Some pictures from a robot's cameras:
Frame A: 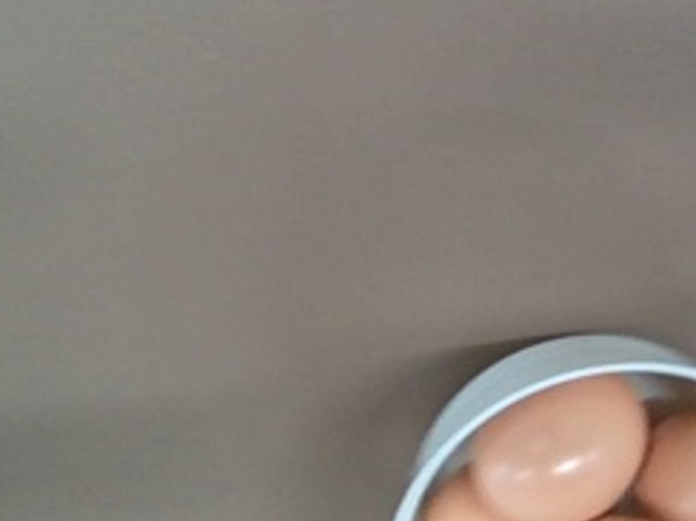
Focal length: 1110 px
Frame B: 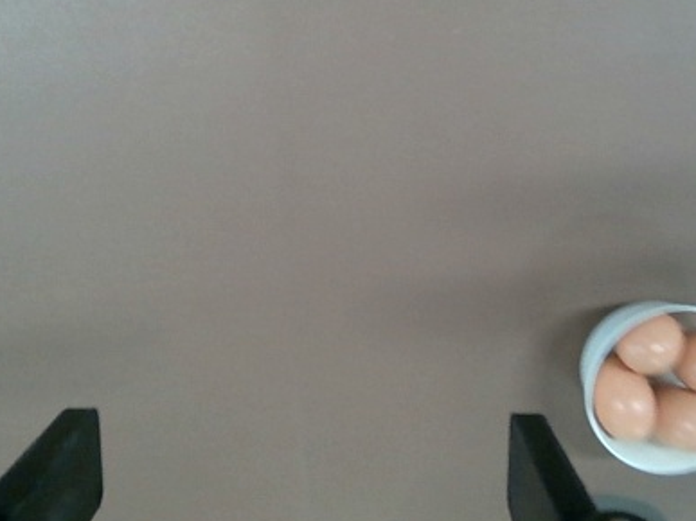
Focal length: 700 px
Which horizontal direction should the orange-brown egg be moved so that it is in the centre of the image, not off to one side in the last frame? left
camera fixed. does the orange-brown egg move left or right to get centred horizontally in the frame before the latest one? left
